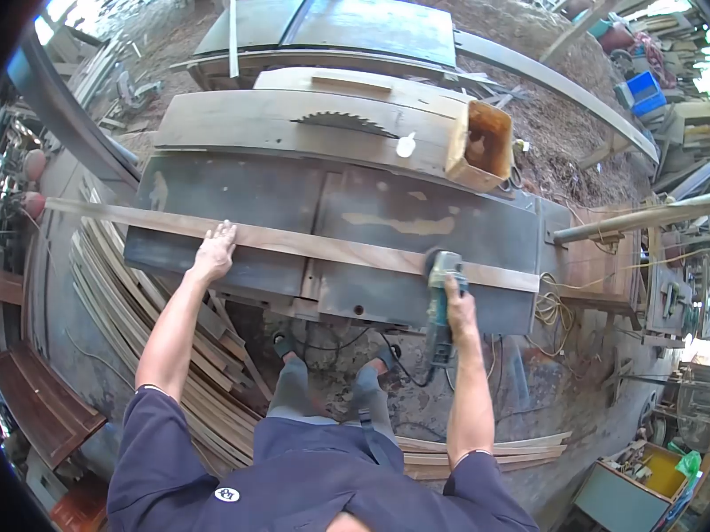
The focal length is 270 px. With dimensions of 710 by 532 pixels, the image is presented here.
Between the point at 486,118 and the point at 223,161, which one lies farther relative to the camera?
the point at 223,161

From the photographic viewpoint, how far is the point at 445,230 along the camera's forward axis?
65.2cm

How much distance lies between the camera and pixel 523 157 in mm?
1632

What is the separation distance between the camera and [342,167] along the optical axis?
2.114 ft

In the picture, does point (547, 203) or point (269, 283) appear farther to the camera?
point (547, 203)

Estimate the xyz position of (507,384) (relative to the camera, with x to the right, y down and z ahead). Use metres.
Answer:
(0.945, 0.755, 1.402)

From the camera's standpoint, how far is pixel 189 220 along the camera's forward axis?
0.60 metres

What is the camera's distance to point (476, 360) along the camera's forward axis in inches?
17.74

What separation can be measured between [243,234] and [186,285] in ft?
0.72

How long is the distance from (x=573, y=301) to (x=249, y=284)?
1.94 metres

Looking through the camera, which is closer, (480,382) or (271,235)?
(480,382)

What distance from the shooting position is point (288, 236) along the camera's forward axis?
24.31 inches

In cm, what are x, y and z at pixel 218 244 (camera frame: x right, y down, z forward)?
(-29.1, -4.6, 52.7)

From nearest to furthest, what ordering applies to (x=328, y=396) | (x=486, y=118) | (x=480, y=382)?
1. (x=480, y=382)
2. (x=486, y=118)
3. (x=328, y=396)

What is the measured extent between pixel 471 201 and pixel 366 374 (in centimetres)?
88.6

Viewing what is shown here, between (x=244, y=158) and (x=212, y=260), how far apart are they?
289 millimetres

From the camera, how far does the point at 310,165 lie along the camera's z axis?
636 millimetres

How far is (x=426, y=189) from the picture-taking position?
0.66 m

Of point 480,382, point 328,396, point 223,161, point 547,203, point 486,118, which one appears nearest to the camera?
point 480,382

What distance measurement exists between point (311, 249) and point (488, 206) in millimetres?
474

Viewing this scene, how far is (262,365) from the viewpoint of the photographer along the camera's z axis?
4.353ft

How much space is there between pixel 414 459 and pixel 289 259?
1.46m

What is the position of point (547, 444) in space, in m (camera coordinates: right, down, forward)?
(1.454, 1.417, 1.374)
